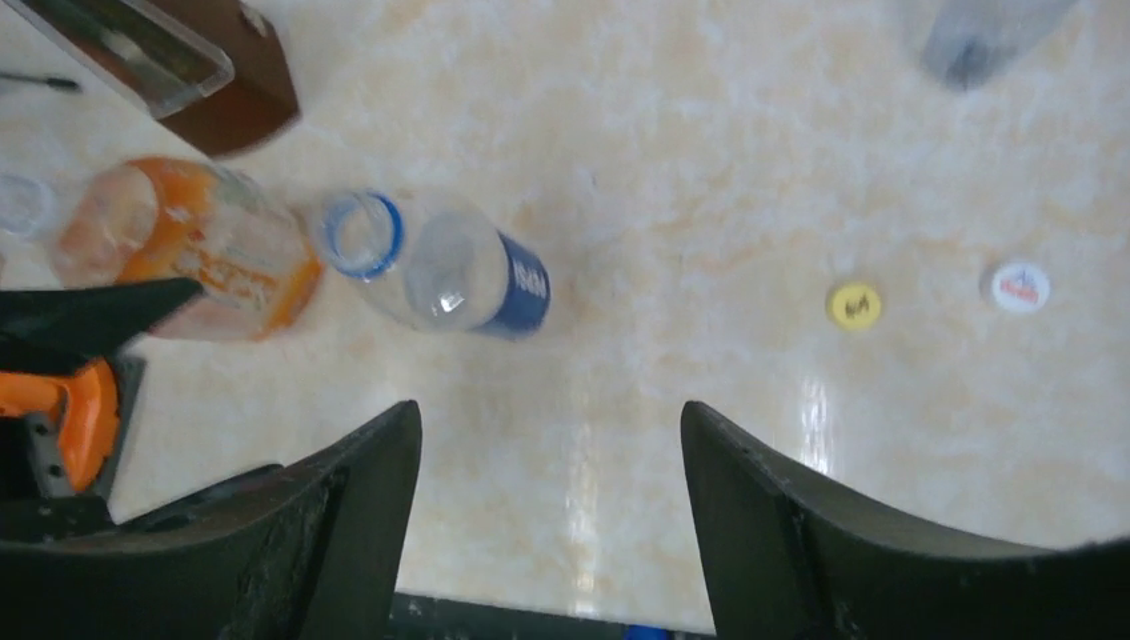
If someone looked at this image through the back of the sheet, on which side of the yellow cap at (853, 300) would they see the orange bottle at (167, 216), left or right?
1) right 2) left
1)

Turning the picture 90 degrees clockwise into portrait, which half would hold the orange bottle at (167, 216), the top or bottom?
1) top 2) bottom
1)

